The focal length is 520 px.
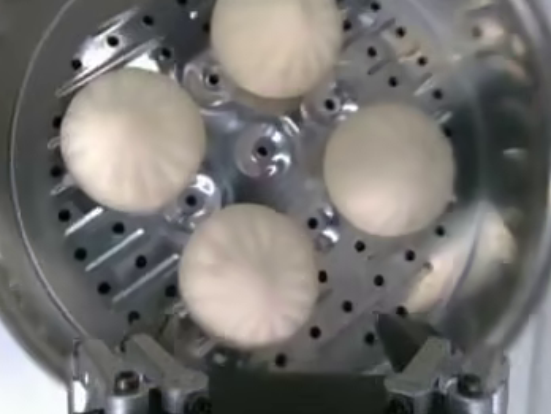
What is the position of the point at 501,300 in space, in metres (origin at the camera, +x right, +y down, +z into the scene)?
(0.108, 0.045, 0.253)

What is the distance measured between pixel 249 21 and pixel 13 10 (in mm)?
118

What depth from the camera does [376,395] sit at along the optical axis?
0.515 ft

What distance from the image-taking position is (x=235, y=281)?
253 millimetres

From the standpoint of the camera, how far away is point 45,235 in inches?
10.98

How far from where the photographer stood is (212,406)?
0.492ft

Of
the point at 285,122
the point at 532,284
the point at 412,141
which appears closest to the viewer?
the point at 532,284

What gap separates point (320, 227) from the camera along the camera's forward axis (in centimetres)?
30.8

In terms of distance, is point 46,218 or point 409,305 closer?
point 46,218

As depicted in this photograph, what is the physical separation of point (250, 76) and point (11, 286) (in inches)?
6.34

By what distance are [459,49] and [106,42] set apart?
0.211 metres

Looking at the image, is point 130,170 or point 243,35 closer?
point 130,170

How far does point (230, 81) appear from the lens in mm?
310

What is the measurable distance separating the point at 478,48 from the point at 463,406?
0.218 m

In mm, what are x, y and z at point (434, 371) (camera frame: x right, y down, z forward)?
(50, 52, 167)

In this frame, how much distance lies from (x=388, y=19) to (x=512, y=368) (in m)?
0.333

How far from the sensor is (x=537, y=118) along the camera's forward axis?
266mm

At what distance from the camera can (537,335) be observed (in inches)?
18.95

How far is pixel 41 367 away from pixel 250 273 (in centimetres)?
10.0

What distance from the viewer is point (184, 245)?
29.4 centimetres

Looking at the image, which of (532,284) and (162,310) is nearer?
(532,284)

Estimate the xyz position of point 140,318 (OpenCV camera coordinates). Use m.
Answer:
(-0.076, 0.062, 0.289)

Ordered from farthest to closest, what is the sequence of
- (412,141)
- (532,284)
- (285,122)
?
1. (285,122)
2. (412,141)
3. (532,284)
